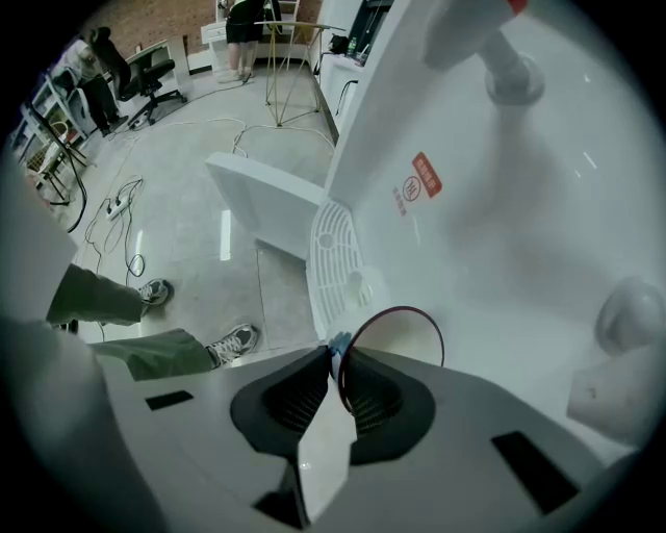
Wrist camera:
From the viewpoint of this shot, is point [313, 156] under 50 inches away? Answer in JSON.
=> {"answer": true}
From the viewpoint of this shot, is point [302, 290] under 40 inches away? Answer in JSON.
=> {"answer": true}
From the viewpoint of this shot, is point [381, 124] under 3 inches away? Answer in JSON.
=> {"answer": false}
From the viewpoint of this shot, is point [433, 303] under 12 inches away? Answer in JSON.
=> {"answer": true}
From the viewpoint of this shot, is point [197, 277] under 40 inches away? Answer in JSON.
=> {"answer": true}
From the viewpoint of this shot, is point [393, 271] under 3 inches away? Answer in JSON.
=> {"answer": false}
